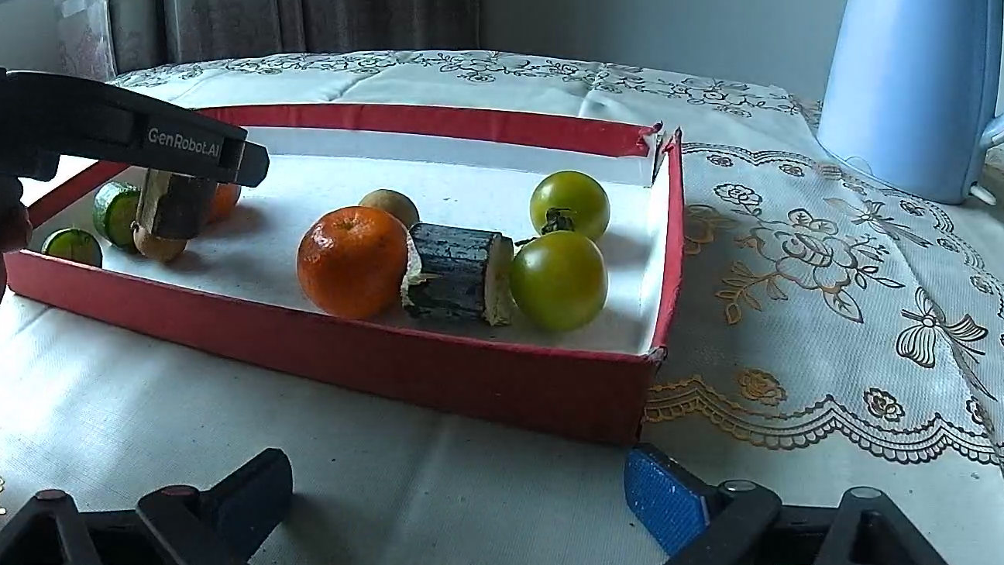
Question: Jaw opening for the green tomato near <561, 268>? Measure in cm.
Answer: 3.3 cm

Question: Depth to the light blue kettle, please. Measure in cm.
Answer: 30.8 cm

Question: how far is it the green tomato near <561, 268> to the light blue kettle near <909, 107>
Measure in cm.
Answer: 34.6 cm

